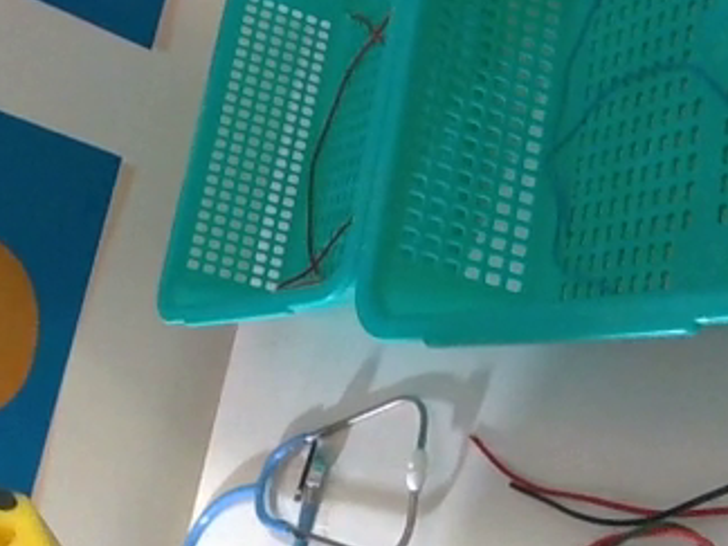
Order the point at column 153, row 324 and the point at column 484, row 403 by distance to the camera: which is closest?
The point at column 484, row 403
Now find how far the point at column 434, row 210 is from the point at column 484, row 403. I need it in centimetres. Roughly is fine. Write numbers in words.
Twelve centimetres
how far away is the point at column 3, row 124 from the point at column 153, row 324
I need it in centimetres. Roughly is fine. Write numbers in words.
Twenty-two centimetres
